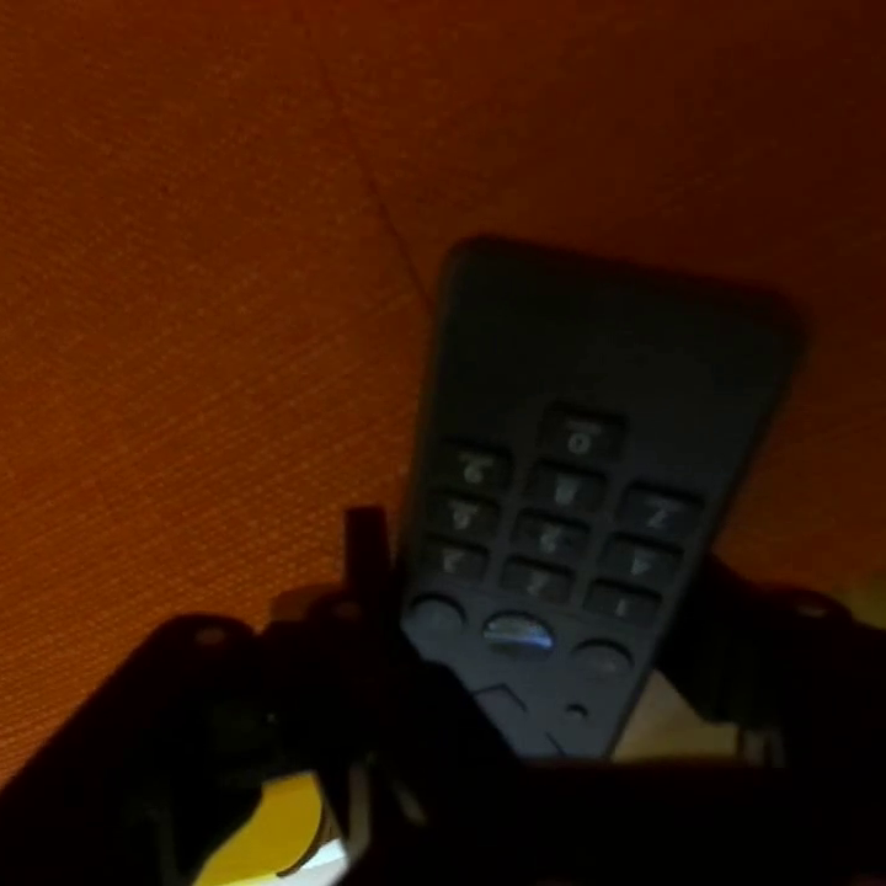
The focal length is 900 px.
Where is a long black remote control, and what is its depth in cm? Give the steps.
Position in the image: (610, 367)
Edge pixels: (413, 478), (714, 537)
Size in pixels = sqrt((714 - 413)**2 + (537 - 478)**2) = 307 px
True size ~ 4.5 cm
Distance from the camera = focal length * true size / size in pixels = 900 * 4.5 / 307 = 13.2 cm
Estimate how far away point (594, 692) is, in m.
0.152
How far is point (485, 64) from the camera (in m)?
0.185
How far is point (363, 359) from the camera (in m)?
0.194
